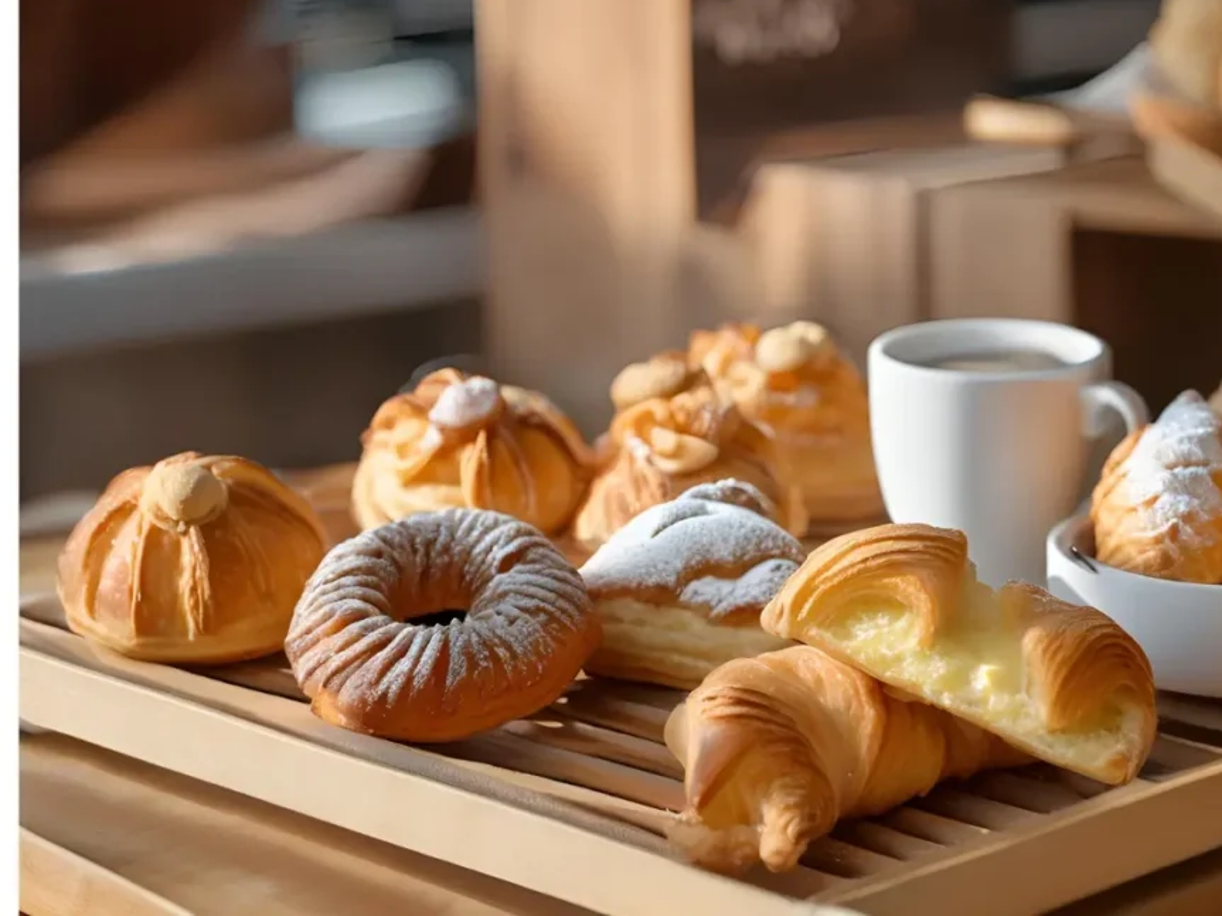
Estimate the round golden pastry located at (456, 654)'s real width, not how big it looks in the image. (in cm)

10.0

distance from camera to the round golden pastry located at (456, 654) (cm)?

93.8

